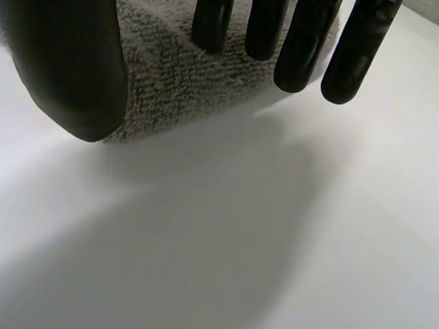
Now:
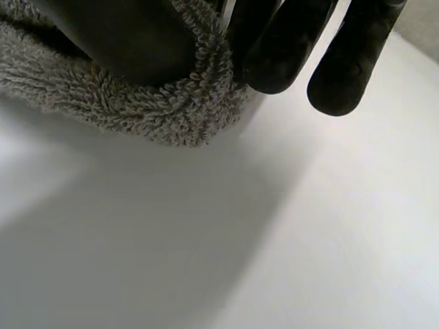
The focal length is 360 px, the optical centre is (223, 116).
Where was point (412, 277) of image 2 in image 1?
out of view
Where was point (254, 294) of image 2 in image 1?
out of view
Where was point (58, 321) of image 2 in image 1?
out of view
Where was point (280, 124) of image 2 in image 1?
[389, 172]
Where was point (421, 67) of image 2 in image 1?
out of view
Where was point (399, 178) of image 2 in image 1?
out of view
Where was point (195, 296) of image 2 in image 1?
out of view
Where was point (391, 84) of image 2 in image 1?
out of view
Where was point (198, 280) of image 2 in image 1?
out of view
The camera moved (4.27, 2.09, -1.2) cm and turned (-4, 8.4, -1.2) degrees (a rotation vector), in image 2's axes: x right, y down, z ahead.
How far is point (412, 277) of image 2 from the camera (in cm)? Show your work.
In image 1: out of view, so can't triangulate
Depth by eye ~ 30.4 cm
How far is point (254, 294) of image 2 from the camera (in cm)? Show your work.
In image 1: out of view, so can't triangulate
Depth by eye ~ 24.6 cm
